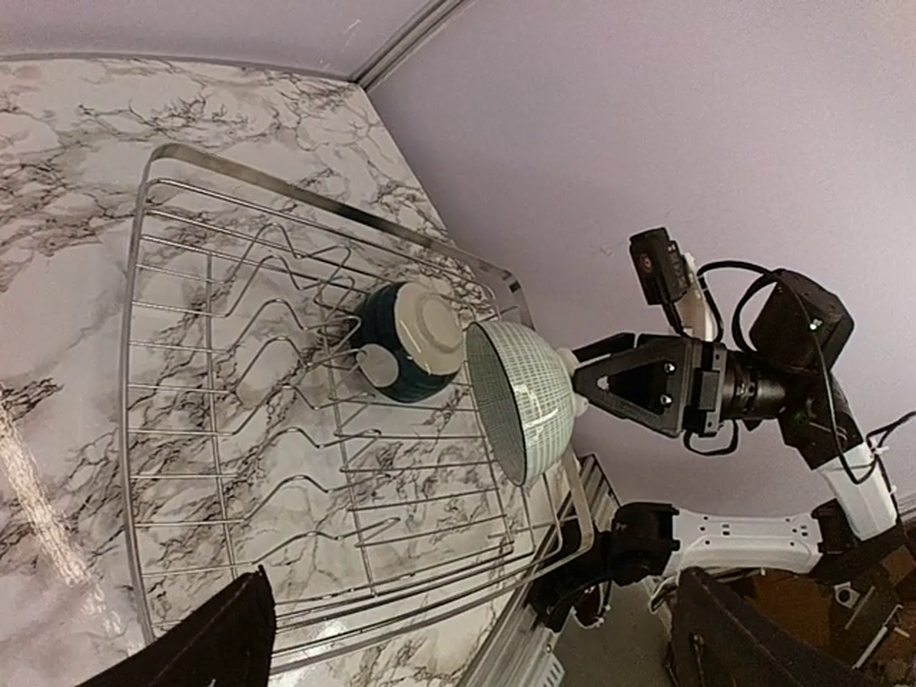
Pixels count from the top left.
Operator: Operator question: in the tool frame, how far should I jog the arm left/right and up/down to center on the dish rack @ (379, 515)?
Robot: Go 7.8 centimeters to the left and 21.0 centimeters down.
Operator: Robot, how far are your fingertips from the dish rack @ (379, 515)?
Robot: About 33.1 centimeters straight-line.
